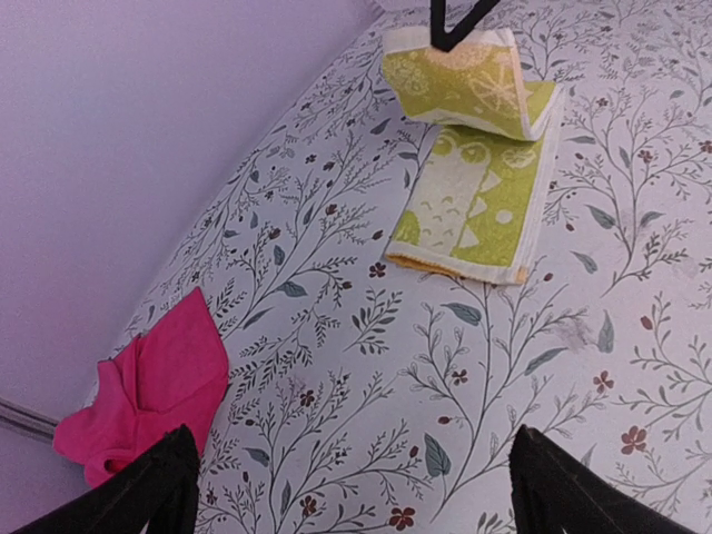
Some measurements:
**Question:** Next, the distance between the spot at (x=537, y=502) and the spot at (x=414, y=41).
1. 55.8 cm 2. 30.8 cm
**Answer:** 2

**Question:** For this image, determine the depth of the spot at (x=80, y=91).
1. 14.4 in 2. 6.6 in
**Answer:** 1

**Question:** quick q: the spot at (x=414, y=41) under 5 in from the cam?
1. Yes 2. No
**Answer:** 2

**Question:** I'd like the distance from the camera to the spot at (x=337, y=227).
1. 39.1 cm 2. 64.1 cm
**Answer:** 1

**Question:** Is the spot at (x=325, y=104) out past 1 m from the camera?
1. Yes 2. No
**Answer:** 2

